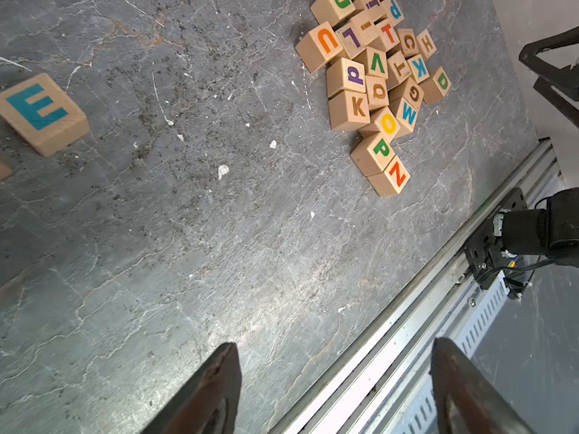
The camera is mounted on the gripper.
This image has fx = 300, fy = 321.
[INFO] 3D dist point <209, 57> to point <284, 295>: 0.201 m
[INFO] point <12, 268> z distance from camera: 0.202 m
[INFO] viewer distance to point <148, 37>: 0.238 m
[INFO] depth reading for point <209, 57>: 0.258 m
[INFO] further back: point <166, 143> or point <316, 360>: point <316, 360>
